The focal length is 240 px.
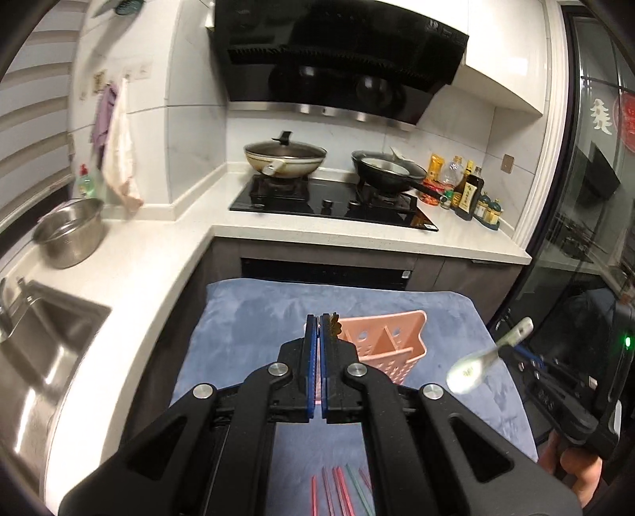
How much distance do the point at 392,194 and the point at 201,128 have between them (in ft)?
2.62

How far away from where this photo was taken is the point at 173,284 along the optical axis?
44.6 cm

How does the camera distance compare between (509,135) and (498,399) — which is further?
(509,135)

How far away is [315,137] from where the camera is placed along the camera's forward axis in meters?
1.08

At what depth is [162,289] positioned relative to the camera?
427 millimetres

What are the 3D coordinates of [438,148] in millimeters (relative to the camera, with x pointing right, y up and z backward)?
(654, 592, -1116)

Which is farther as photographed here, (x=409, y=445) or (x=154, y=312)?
(x=154, y=312)

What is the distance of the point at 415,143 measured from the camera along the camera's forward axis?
1105 mm

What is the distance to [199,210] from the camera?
742mm

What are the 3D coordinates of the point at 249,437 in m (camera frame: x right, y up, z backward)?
(-0.018, -0.047, -0.049)

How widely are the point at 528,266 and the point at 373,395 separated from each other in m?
1.27

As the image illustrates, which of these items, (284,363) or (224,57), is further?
(224,57)

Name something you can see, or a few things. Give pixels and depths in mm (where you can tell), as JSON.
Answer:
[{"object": "blue mat", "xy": [246, 329], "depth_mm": 456}, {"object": "steel sink", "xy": [44, 349]}, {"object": "steel pot", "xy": [70, 232]}, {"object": "hob", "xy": [333, 202], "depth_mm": 906}, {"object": "white counter", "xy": [151, 254], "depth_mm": 511}, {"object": "pink utensil holder", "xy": [382, 346], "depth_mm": 356}]

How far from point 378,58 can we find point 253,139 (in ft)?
2.31

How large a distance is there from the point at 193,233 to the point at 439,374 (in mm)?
697

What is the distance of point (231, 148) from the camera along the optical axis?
3.573 ft

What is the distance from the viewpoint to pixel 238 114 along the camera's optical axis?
99.1 cm

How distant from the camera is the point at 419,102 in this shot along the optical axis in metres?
0.85
